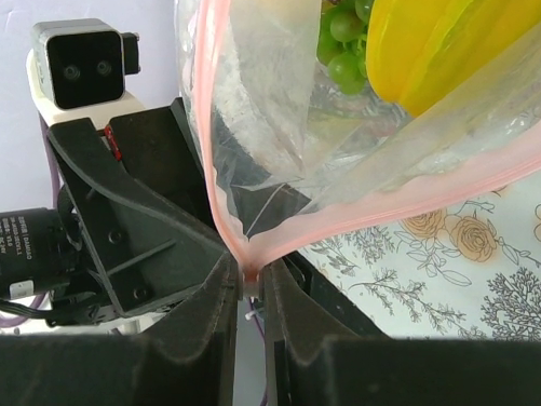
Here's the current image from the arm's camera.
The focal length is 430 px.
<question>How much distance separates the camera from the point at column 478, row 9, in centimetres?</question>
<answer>around 16.4 cm</answer>
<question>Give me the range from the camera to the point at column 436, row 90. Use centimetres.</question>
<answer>around 18.9 cm</answer>
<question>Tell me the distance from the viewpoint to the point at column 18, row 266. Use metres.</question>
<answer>around 0.246 m</answer>
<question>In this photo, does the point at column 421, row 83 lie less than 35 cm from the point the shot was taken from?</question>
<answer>yes</answer>
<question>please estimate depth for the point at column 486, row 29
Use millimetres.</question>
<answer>around 173 mm</answer>
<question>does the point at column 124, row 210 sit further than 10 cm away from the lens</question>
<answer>yes</answer>
